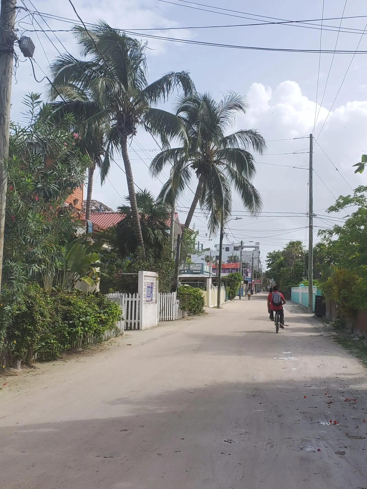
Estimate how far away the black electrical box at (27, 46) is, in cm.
848.4
